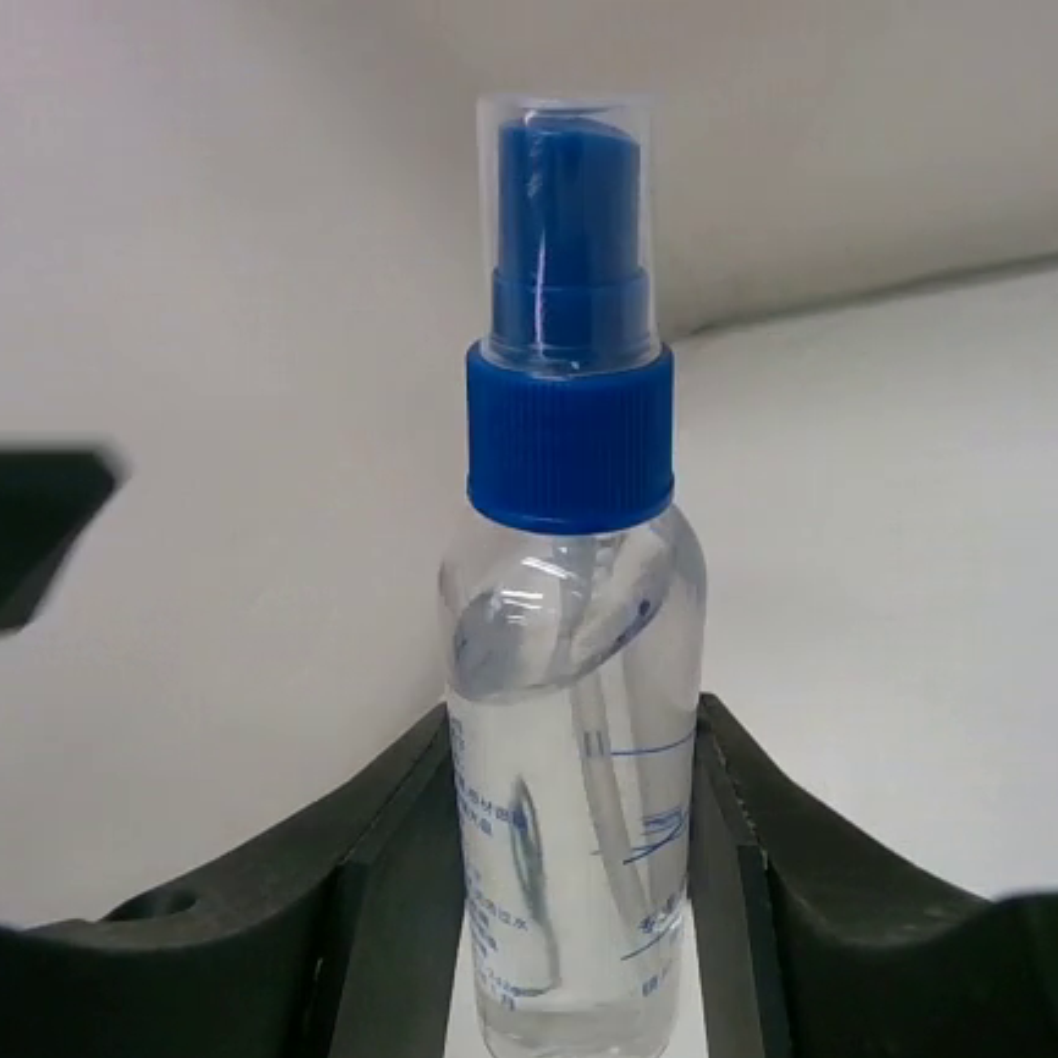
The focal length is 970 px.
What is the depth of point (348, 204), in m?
0.815
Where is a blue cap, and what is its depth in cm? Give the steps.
Pixel: (570, 372)
Edge pixels: (563, 104), (572, 532)
Span in the image = √((572 − 563)² + (532 − 104)²) = 428 px
Physical span ≈ 4.2 cm
Depth = focal length × physical span ÷ span in the image = 970 × 4.2 ÷ 428 = 9.5 cm
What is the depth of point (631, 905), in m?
0.126
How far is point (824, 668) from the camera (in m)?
0.555
